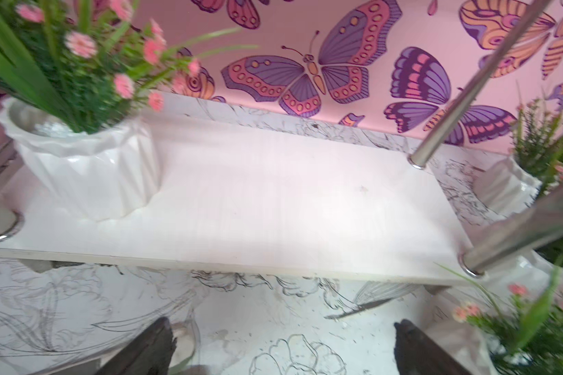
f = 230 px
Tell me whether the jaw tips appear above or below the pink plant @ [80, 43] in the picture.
Below

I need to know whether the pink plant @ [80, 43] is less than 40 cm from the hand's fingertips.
Yes

